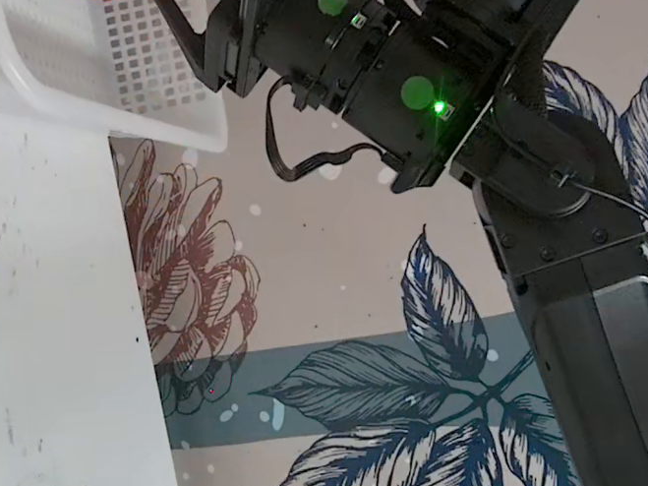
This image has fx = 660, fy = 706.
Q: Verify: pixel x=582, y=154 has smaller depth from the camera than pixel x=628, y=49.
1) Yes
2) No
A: 1) Yes
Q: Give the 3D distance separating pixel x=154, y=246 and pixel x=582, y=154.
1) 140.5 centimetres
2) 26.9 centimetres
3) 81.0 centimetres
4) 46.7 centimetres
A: 4) 46.7 centimetres
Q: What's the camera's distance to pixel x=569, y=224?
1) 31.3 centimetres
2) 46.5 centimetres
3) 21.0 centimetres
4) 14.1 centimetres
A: 1) 31.3 centimetres
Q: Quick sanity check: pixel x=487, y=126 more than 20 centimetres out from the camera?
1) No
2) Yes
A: 2) Yes
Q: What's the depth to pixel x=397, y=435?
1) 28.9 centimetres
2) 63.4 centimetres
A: 2) 63.4 centimetres
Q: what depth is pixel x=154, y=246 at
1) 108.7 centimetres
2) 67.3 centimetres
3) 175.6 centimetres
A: 2) 67.3 centimetres
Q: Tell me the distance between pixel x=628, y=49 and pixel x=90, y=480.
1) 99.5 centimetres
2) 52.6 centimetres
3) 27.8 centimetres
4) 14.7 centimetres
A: 2) 52.6 centimetres
